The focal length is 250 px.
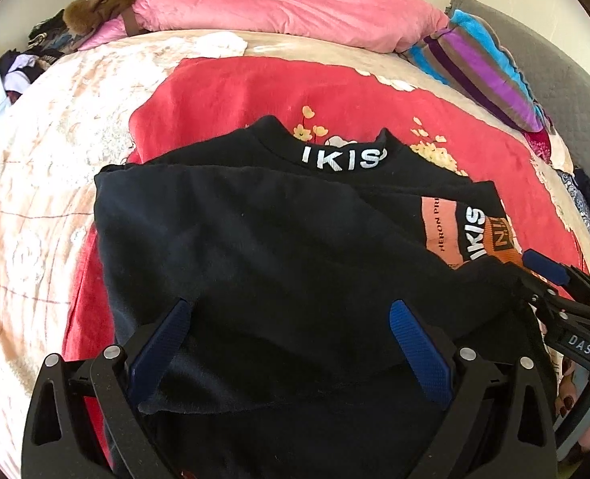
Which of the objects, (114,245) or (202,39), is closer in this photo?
(114,245)

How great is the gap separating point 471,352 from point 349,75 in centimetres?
41.0

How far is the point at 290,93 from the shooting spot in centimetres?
26.1

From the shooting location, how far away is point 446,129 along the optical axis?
0.314 m

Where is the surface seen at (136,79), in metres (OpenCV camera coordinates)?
(-0.251, -0.254, 0.271)

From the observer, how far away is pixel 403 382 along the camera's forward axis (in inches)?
4.94

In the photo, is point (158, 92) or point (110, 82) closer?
point (158, 92)

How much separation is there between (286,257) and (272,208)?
0.032 m

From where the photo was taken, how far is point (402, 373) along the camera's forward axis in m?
0.128

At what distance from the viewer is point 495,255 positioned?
0.580 feet

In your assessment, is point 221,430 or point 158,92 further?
point 158,92

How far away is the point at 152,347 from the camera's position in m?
0.071

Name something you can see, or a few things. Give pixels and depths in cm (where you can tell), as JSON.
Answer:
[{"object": "beige cover", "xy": [49, 178]}, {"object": "striped pillow", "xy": [485, 66]}, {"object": "pink duvet", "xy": [289, 14]}, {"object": "red flowered blanket", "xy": [248, 90], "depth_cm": 23.3}, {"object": "small black sweatshirt", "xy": [257, 235], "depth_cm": 13.5}]

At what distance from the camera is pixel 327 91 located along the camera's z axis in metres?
0.284

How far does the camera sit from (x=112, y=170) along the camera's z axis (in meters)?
0.135

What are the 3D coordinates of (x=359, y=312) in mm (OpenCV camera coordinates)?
(37, 41, 133)

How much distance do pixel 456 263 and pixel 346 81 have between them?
0.305 meters

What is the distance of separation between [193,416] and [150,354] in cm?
5.4
